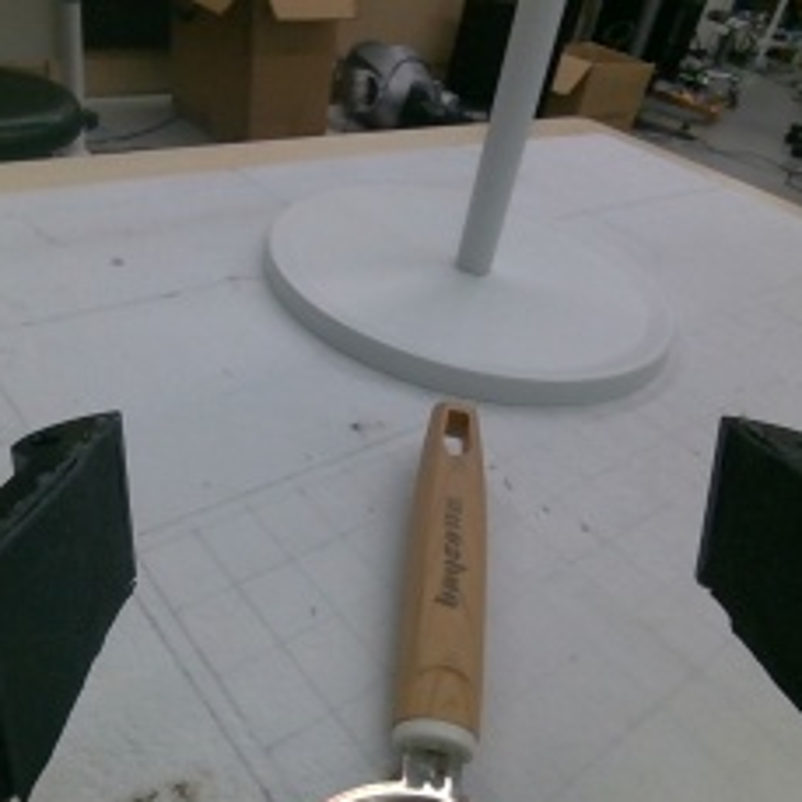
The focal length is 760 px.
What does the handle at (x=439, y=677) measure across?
2.1cm
